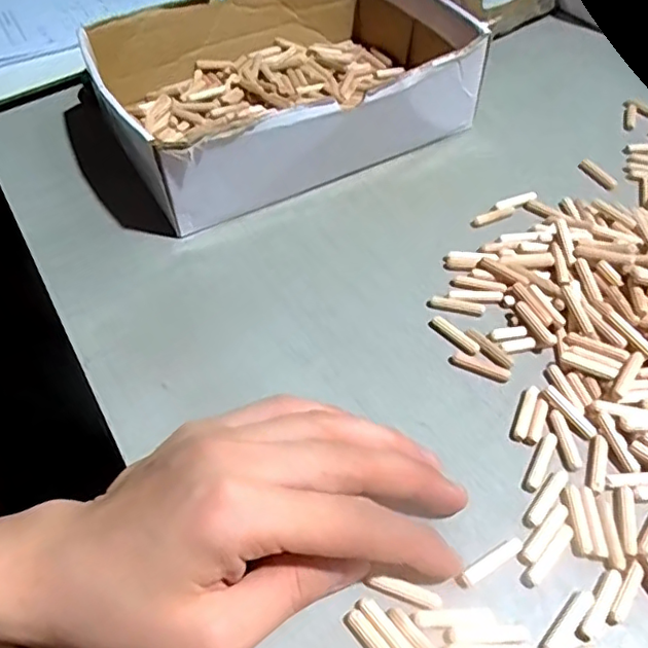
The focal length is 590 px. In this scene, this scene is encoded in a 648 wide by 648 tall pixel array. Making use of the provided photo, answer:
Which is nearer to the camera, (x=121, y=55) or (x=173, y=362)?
(x=173, y=362)

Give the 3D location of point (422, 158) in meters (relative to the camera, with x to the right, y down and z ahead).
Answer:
(0.068, -0.114, 0.412)

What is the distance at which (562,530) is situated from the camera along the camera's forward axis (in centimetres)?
24.5

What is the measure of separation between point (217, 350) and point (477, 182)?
8.23 inches

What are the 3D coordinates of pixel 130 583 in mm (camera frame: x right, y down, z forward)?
(-65, 86, 198)

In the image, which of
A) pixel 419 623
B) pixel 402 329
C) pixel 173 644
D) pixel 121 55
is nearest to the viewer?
pixel 173 644

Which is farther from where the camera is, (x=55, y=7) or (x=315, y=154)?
(x=55, y=7)

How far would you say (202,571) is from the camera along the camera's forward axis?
19.6 centimetres

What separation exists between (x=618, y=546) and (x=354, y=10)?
1.407 feet

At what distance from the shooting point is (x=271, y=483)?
209mm

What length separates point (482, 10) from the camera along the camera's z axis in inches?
18.79

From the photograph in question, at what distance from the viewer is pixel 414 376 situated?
0.979ft

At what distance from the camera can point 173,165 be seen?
1.046 feet

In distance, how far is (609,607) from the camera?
0.226 metres

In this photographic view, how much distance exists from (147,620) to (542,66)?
0.493m

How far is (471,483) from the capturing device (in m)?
0.260

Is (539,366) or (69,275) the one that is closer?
(539,366)

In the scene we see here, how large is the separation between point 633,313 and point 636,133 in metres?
0.200

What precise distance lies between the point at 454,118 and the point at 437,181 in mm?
54

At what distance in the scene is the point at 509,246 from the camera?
0.348 metres

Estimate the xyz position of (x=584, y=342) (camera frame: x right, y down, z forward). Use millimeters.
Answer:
(130, 9, 296)

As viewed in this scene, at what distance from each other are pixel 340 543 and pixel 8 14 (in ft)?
1.767

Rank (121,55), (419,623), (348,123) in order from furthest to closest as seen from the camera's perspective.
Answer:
(121,55), (348,123), (419,623)
